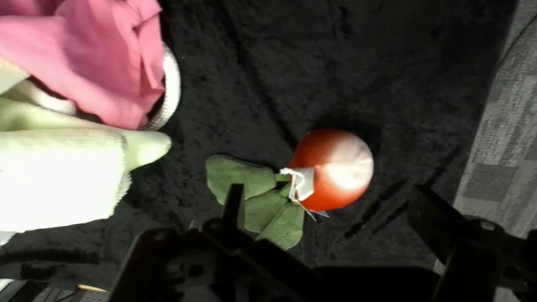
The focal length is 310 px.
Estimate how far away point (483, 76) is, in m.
0.260
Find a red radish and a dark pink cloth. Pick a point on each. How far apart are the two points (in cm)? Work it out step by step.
Red radish: pixel (332, 151), depth ≈ 25.9 cm
Dark pink cloth: pixel (84, 43), depth ≈ 24.8 cm
Difference across the image ≈ 22.0 cm
Depth difference = 25.9 − 24.8 = 1.1 cm
Straight-line distance = √(difference across the image² + depth difference²) = √(22.0² + 1.1²) = 22.0 cm
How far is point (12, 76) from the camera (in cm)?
23.4
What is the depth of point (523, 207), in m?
1.287
